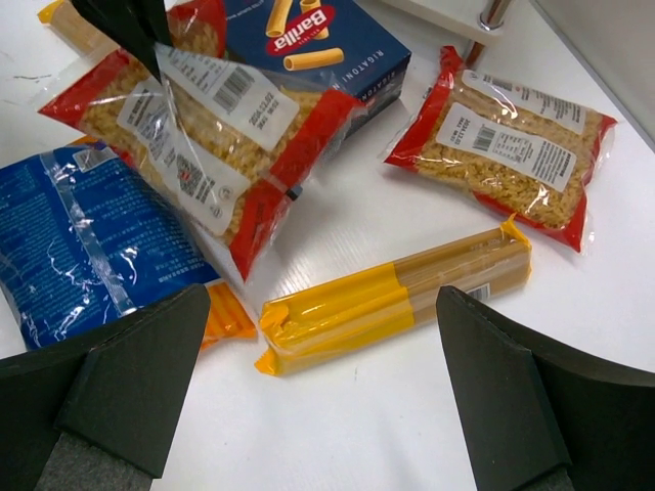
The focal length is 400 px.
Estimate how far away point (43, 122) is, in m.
0.45
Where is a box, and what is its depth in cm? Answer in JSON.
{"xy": [329, 43], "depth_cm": 41.1}
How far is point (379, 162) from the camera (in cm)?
45.8
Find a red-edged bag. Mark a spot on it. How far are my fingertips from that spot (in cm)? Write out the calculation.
Where the fingertips would meet: pixel (320, 294), depth ≈ 14.9 cm
Red-edged bag: pixel (519, 147), depth ≈ 41.3 cm
Forward = object depth − fingertip depth = 41.3 − 14.9 = 26.4 cm
Right of the fingertips ≈ 19.5 cm
Down from the fingertips ≈ -11.7 cm
Straight-line distance = √(forward² + right² + down²) = √(26.4² + 19.5² + (-11.7)²) = 34.8 cm
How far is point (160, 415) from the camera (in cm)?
11.1
